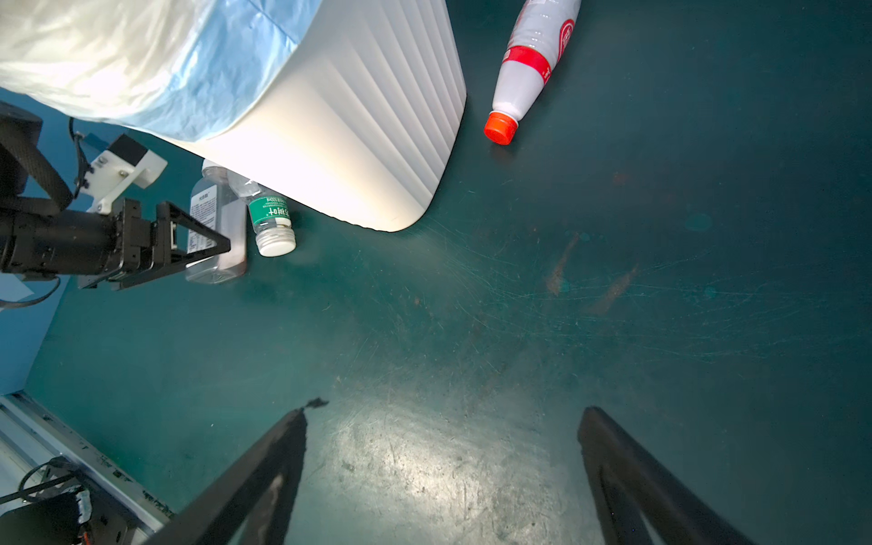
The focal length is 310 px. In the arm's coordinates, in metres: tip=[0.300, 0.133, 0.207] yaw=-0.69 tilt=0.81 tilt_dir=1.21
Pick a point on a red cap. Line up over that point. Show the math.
Red cap: at (501, 127)
Spot straight below the gripper: (505, 373)
Offset right in the picture ≈ 0.014 m
Offset up in the picture ≈ 0.211 m
Picture right, in the arm's axes = (cos(yaw), sin(yaw)) = (cos(-0.69), sin(-0.69)) = (0.771, -0.637)
Picture up, in the arm's axes = (-sin(yaw), cos(yaw)) = (0.637, 0.771)
Move = offset right × picture right + offset up × picture up = 0.014 × (0.771, -0.637) + 0.211 × (0.637, 0.771) = (0.145, 0.154) m
New position = tip + move = (0.300, 0.133) + (0.145, 0.154) = (0.445, 0.287) m
Distance to move = √(0.145² + 0.154²) = 0.212 m
Lined up to begin with (within 0.02 m)? 0.212 ≥ 0.02, so no
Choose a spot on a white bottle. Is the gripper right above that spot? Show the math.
White bottle: at (546, 19)
Spot straight below the gripper: (505, 373)
Offset right in the picture ≈ 0.063 m
Offset up in the picture ≈ 0.292 m
Picture right, in the arm's axes = (cos(yaw), sin(yaw)) = (cos(-0.69), sin(-0.69)) = (0.771, -0.637)
Picture up, in the arm's axes = (-sin(yaw), cos(yaw)) = (0.637, 0.771)
Move = offset right × picture right + offset up × picture up = 0.063 × (0.771, -0.637) + 0.292 × (0.637, 0.771) = (0.235, 0.185) m
New position = tip + move = (0.300, 0.133) + (0.235, 0.185) = (0.535, 0.318) m
Distance to move = √(0.235² + 0.185²) = 0.299 m
Lined up (within 0.02 m)? 0.299 ≥ 0.02, so no
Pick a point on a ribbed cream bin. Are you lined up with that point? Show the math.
Ribbed cream bin: at (346, 137)
Spot straight below the gripper: (505, 373)
Offset right in the picture ≈ -0.069 m
Offset up in the picture ≈ 0.137 m
Picture right, in the arm's axes = (cos(yaw), sin(yaw)) = (cos(-0.69), sin(-0.69)) = (0.771, -0.637)
Picture up, in the arm's axes = (-sin(yaw), cos(yaw)) = (0.637, 0.771)
Move = offset right × picture right + offset up × picture up = -0.069 × (0.771, -0.637) + 0.137 × (0.637, 0.771) = (0.034, 0.150) m
New position = tip + move = (0.300, 0.133) + (0.034, 0.150) = (0.334, 0.283) m
Distance to move = √(0.034² + 0.150²) = 0.154 m
Lined up (within 0.02 m)? 0.154 ≥ 0.02, so no
